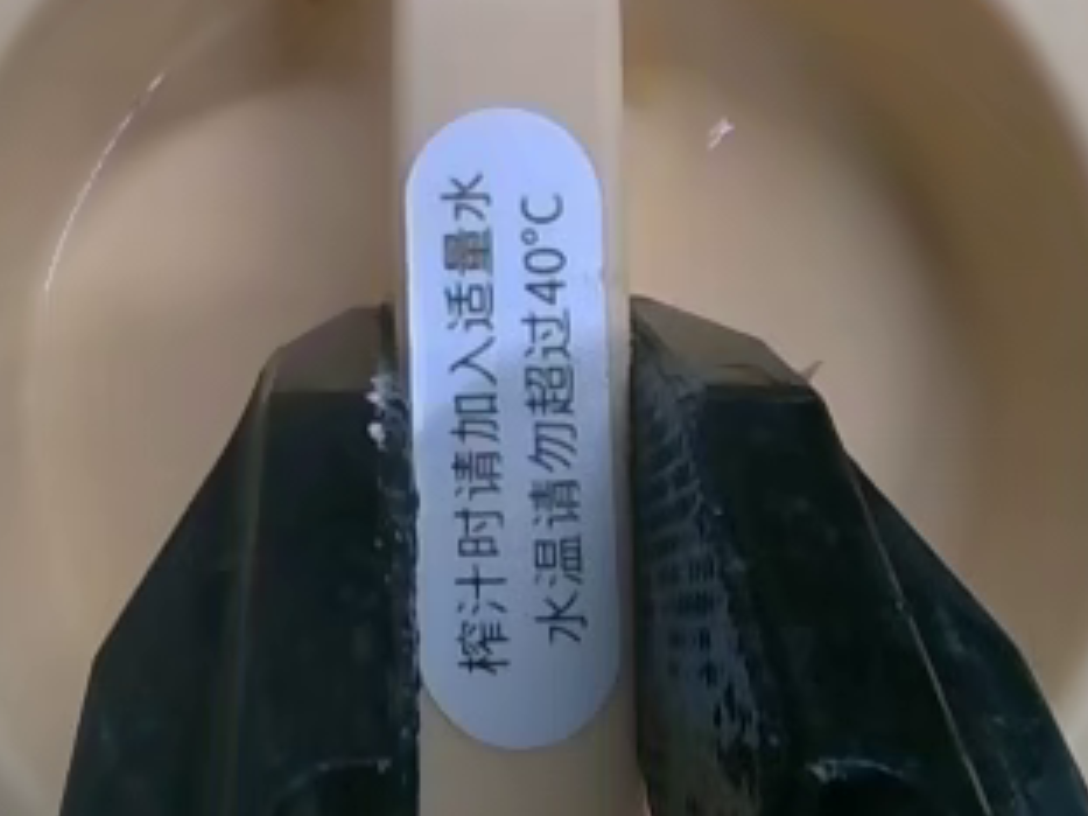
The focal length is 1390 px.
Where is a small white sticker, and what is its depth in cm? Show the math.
Position in the image: (505, 201)
Edge pixels: (500, 109), (524, 746)
Span in pixels = sqrt((524 - 500)^2 + (746 - 109)^2) = 637 px
Actual span ≈ 4.2 cm
Depth = focal length * actual span / span in pixels = 1390 * 4.2 / 637 = 9.2 cm
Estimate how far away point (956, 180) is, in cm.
11.5
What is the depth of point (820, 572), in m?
0.07
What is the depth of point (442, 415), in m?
0.09
